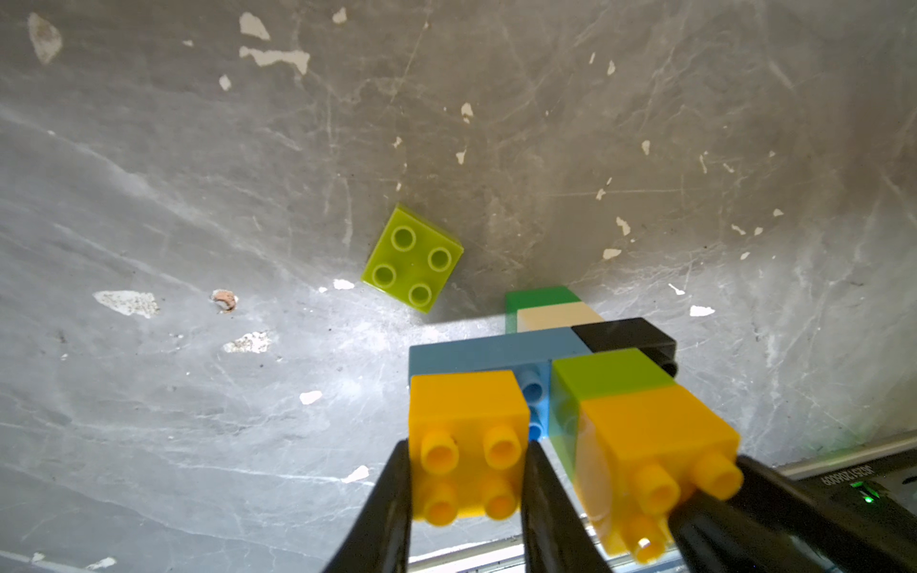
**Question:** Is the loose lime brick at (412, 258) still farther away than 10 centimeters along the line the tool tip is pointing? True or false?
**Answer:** false

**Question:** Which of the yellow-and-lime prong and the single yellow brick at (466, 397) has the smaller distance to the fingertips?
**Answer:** single yellow brick

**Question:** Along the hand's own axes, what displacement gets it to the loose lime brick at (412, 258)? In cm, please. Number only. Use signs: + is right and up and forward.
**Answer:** [-2, 4, 6]

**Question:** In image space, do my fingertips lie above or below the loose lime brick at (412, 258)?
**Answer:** below

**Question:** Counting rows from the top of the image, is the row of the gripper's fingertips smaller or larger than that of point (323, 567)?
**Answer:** smaller

